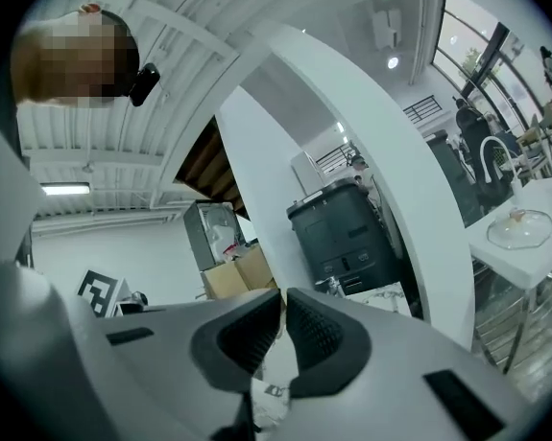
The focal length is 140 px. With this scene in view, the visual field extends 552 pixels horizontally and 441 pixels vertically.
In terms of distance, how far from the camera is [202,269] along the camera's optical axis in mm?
1767

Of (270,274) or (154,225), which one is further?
(154,225)

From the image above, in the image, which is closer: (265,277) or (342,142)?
(265,277)

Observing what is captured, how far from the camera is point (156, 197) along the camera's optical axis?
2.163 m

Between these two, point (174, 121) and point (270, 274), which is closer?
point (270, 274)

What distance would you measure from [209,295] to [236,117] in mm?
1926

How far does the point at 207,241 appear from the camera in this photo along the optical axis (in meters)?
1.606

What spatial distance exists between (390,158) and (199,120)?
1.792 metres

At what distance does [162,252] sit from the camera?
2830mm

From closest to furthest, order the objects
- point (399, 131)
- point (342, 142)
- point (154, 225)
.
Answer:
point (399, 131)
point (154, 225)
point (342, 142)

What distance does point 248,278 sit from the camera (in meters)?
0.882

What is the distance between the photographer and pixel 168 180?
2028 millimetres

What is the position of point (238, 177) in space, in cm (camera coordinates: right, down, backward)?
(-30.9, -34.9, -114.8)

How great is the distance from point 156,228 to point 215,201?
2.294m

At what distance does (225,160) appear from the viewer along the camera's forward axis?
207.4cm

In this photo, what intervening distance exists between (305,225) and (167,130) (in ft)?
6.798

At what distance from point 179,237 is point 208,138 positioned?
8.557 feet

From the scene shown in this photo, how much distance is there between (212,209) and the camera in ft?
5.998

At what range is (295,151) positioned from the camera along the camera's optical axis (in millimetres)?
2804

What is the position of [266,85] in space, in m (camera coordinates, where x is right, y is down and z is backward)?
(-0.322, -3.807, -3.203)

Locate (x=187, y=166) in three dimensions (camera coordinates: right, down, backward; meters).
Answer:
(-1.451, -0.878, -2.102)

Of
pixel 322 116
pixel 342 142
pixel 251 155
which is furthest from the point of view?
pixel 342 142

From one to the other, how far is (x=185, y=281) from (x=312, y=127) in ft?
20.814
